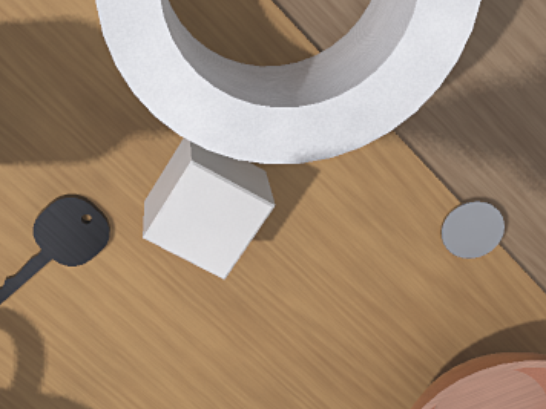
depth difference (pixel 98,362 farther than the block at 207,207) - 0.059 meters.
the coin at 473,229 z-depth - 0.352 meters.
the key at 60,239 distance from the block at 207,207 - 0.067 meters.
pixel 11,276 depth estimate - 0.339 meters.
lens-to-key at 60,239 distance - 0.333 meters.
